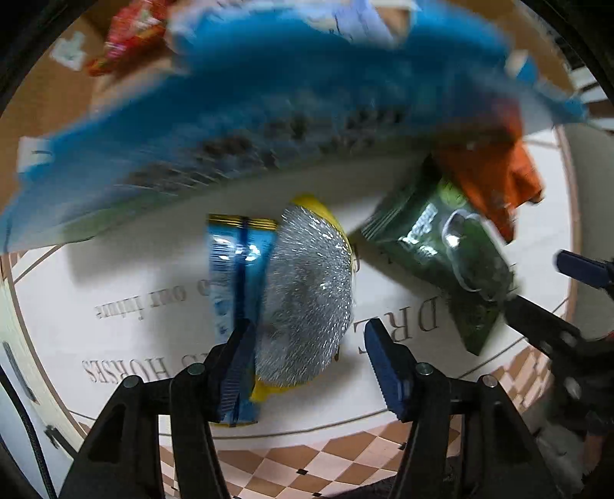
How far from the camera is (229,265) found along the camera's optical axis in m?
0.110

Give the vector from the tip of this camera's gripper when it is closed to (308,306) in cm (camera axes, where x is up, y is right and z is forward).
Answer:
(1.4, 0.0, -2.5)

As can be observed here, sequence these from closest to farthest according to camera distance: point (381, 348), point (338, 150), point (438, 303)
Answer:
point (381, 348) → point (338, 150) → point (438, 303)

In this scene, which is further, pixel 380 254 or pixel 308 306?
pixel 380 254

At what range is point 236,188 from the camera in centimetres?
11.9

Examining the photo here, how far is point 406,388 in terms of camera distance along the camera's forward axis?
0.065 metres

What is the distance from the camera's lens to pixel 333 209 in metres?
0.124

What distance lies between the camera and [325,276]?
0.345 feet

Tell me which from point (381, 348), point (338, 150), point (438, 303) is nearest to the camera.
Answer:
point (381, 348)

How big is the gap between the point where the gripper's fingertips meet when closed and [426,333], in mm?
80

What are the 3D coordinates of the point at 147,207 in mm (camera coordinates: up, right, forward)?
(32, -98, 115)

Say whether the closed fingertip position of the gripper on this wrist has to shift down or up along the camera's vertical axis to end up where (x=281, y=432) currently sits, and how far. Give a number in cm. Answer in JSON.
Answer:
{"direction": "down", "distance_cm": 9.6}

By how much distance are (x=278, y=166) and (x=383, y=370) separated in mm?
109

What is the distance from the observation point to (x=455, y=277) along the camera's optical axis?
0.385 ft

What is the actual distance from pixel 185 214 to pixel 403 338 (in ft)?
0.501

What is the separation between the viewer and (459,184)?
0.121 meters

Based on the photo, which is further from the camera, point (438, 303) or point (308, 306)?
point (438, 303)

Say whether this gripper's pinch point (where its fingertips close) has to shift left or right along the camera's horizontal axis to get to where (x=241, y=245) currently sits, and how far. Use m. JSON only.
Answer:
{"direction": "left", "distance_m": 0.032}

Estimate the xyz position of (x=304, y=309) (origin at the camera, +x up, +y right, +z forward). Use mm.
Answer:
(-22, -2, 106)

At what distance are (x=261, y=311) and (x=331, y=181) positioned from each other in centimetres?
7.6

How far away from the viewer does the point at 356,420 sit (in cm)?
14.6

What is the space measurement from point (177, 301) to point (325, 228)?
9.7cm

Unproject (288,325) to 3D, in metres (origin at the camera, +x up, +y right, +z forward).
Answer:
(-0.030, -0.010, 0.106)

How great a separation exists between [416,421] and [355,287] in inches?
3.38

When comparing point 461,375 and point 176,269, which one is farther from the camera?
point 461,375

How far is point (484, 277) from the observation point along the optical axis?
0.113 meters

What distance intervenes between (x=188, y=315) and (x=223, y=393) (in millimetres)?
76
